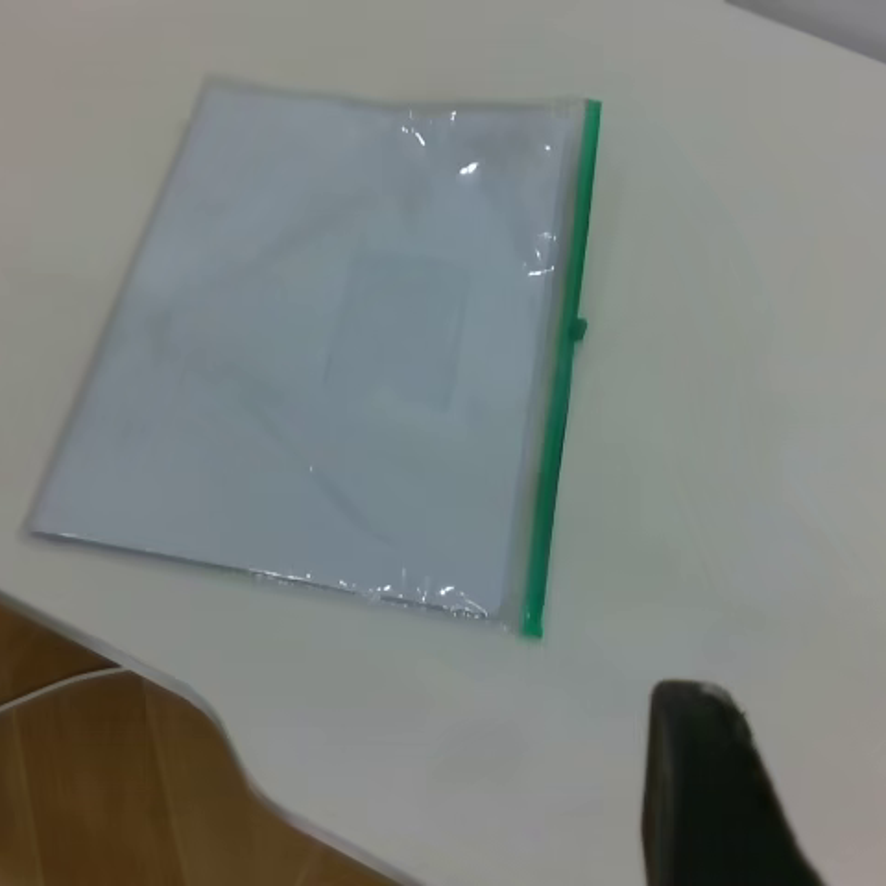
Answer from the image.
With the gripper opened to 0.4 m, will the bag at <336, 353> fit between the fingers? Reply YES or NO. YES
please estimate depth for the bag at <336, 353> 57.4 cm
